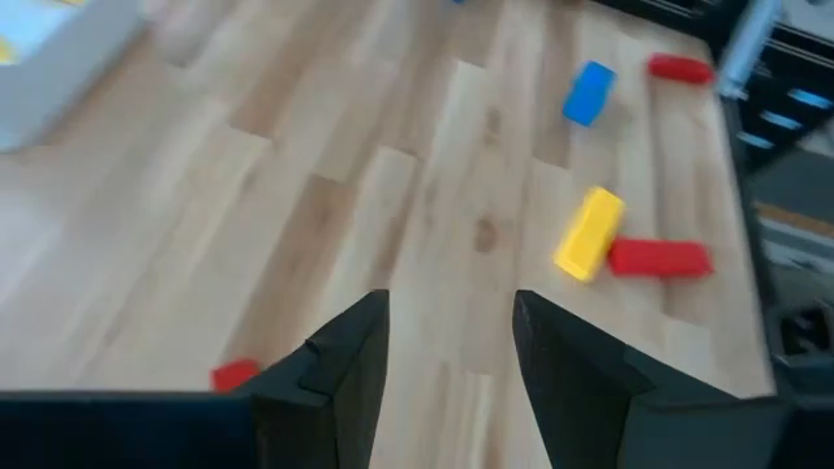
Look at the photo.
Question: In the direction the gripper is pointing, how far off is the blue bar block near (583, 106)?
Answer: 13.8 in more.

Question: In camera terms, does the TCP go up or down to point at the red bar block near (232, 370)?
Answer: Needs to go down.

Question: hmm, the short yellow bar block near (592, 229)... left of my hand or right?
Answer: Right, judging by the image.

Question: Would the hand remain short of the short yellow bar block near (592, 229) following a 5 in forward move along its axis?
Answer: yes

